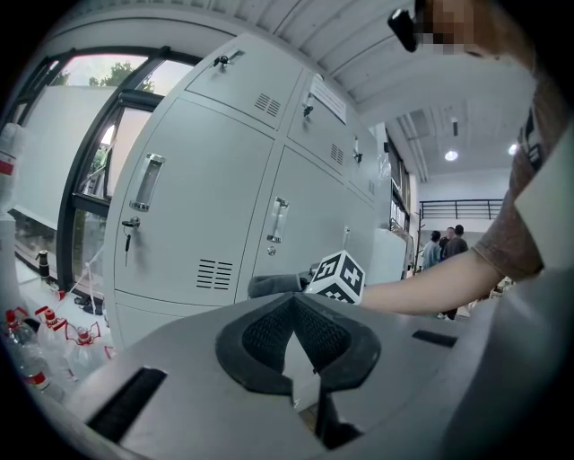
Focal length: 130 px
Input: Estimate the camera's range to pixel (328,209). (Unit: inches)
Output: Roughly 16.8 in
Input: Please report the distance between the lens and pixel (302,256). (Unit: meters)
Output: Roughly 0.375 m
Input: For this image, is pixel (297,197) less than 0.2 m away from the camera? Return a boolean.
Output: False
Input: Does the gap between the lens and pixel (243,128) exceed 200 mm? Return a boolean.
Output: True
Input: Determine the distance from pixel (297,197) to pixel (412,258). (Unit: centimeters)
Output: Roughly 293.0 cm
